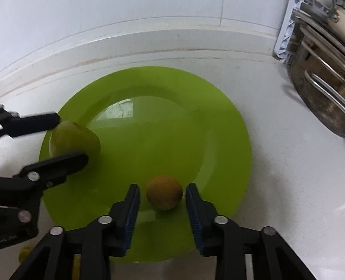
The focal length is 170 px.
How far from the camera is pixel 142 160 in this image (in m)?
0.156

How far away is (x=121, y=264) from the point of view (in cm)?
10.8

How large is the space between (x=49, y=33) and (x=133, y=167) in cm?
29.2

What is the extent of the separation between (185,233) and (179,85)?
0.159 meters

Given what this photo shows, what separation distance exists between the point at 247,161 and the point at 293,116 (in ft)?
0.432

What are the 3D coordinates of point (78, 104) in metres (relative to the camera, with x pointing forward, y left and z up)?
(0.181, 0.116, 0.046)

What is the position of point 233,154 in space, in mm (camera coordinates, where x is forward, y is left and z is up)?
(144, -55, -13)

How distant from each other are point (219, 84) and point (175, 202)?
173mm

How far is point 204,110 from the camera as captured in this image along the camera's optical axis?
0.177 m

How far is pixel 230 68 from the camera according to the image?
0.241 m

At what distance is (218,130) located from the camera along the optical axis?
162mm

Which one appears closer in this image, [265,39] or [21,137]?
[21,137]

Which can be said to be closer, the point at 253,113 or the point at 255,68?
the point at 253,113

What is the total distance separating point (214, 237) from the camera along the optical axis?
0.068 meters

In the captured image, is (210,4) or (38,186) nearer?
(38,186)

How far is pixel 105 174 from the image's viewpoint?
148 mm

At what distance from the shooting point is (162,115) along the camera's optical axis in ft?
0.599
